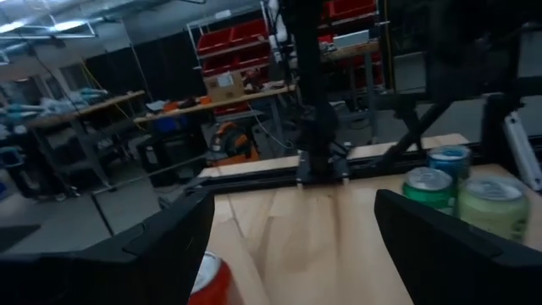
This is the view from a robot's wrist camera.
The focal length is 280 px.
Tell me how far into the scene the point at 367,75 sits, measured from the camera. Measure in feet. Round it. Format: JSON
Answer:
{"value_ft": 9}
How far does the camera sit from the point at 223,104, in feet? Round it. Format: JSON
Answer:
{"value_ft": 9}
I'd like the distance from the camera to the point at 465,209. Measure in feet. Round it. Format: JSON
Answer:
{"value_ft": 1}
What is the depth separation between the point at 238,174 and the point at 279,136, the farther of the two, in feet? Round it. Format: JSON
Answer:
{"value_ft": 8}
